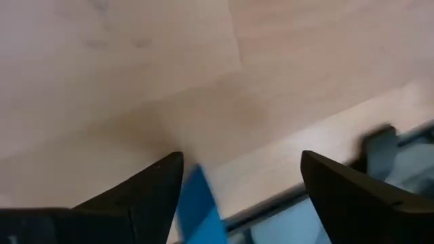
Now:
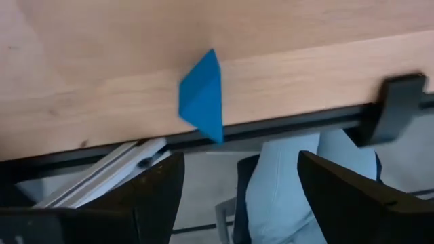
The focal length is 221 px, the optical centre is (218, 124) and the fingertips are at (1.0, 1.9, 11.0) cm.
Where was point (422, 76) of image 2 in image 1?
[393, 128]
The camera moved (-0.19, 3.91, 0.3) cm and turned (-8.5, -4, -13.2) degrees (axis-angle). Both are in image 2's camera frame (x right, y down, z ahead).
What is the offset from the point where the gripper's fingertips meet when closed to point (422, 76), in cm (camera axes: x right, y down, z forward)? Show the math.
Same point in image 1: (393, 128)
Lens distortion: small
Corrected for the turn = (393, 128) rotated by (8.5, 4, 13.2) degrees = (416, 139)
Shift in y = 139 - 76 = 63 px
Pixels from centre = 139 - 124 = 15 px
Depth = (focal length * move down - pixels from centre * move ahead) / shift = (221 * 3.91 - 15 * 0.3) / 63 = (864.11 - 4.5) / 63 = 859.61 / 63 = 13.6 cm
Right of the camera: about 12.7 cm
Down from the camera: about -3.0 cm
Offset = (right, down, depth) - fingertips = (12.7, -3.0, 13.6) - (1.0, 1.9, 11.0) = (11.7, -4.9, 2.6) cm
Between the fingers? no
